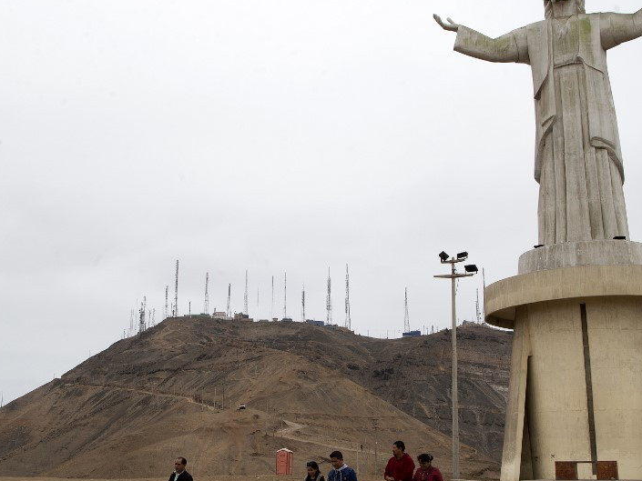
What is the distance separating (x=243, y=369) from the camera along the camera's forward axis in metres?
69.4

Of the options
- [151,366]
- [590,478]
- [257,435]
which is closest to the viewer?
[590,478]

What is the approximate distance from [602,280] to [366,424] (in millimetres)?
36797

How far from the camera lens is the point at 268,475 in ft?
132

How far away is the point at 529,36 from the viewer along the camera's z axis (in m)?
24.5

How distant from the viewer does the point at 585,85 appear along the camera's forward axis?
23.5m

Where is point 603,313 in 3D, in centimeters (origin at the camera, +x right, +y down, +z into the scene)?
(776, 200, 2143)

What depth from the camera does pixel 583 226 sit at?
73.6 feet

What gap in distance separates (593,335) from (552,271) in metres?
2.09

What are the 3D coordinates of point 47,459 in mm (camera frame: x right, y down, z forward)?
(-19592, 15754, 56773)

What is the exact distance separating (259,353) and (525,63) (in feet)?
173

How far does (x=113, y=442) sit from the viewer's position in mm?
51743

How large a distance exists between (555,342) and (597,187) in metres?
4.73

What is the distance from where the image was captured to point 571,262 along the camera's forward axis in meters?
21.7

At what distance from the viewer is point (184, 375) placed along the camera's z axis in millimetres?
73010

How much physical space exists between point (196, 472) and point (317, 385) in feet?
64.0

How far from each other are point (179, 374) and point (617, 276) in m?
58.1

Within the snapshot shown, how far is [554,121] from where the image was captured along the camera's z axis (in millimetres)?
23705

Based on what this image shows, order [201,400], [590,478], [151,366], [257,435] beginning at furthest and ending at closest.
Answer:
[151,366] > [201,400] > [257,435] > [590,478]

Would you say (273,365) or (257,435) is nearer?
(257,435)

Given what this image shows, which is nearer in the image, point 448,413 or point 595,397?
point 595,397

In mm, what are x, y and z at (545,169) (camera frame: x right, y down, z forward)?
(6832, -2164, 23816)
